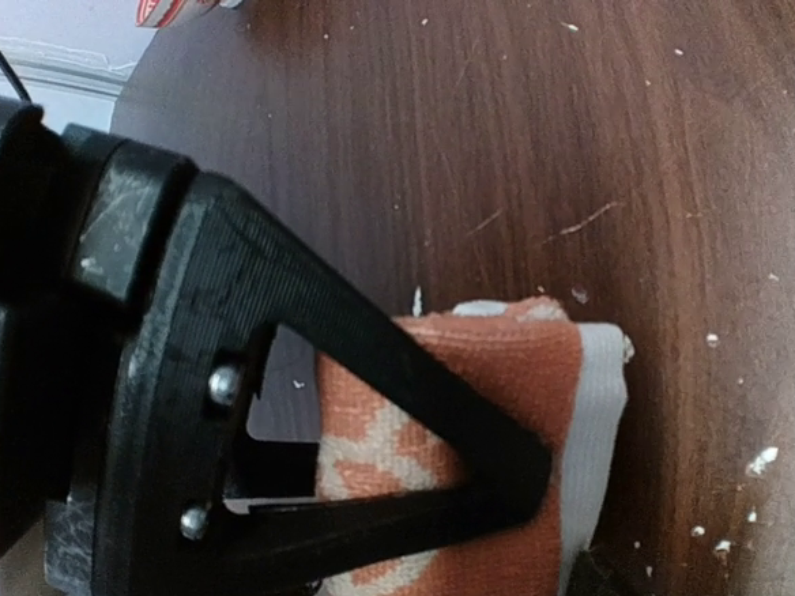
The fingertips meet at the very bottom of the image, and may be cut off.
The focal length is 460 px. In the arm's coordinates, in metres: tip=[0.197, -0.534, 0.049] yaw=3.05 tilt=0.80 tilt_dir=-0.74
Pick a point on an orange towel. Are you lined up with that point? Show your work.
Orange towel: pixel (486, 595)
Going straight down, the gripper lands at: (434, 577)
Error right in the image: about 0.015 m
Error up in the image: about 0.000 m
Image right, in the arm's axes = (cos(yaw), sin(yaw)) = (cos(3.05), sin(3.05)) = (-0.996, 0.091)
Image up, in the arm's axes = (-sin(yaw), cos(yaw)) = (-0.091, -0.996)
Move = error right * image right + error up * image up = 0.015 * (-0.996, 0.091) + 0.000 * (-0.091, -0.996) = (-0.015, 0.001) m
Goal = tip + move = (0.197, -0.534) + (-0.015, 0.001) = (0.182, -0.533) m
Length of the move = sqrt((-0.015)^2 + 0.001^2) = 0.015 m
Lined up (within 0.02 m)? 0.015 < 0.02, so yes
